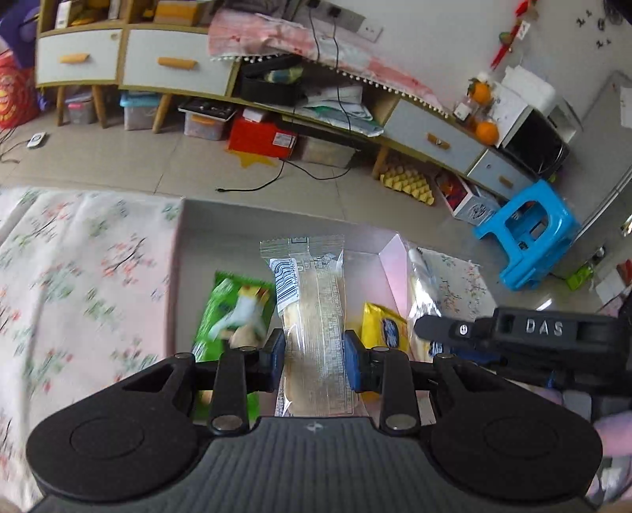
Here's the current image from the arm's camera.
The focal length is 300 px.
- Could you tell me how far apart the long low cabinet at x=174, y=67 and the yellow snack bag at x=385, y=328 really are?
- 89.3 cm
- Farther one, the green snack bag at x=233, y=312 or the long low cabinet at x=174, y=67?
- the long low cabinet
- Taking the floral tablecloth at x=71, y=284 as the closer one, how much farther is the blue plastic stool at x=529, y=233?
- 107.8 cm
- Let me check the distance from the floral tablecloth at x=71, y=284 to the green snack bag at x=233, y=312.
- 15.4 cm
- Tell me the distance between the blue plastic stool at x=529, y=233 and the red box at x=263, y=136.
- 140.6 cm
- Tell me the depth offset from the yellow snack bag at x=385, y=328 to the red box at x=263, y=136.
- 63.0 cm
- Work out how far the spot at pixel x=159, y=62 is from the camera's viewpoint.
- 61.5 cm
- Give me the range from the camera to the spot at pixel x=101, y=351.
- 17.4 cm
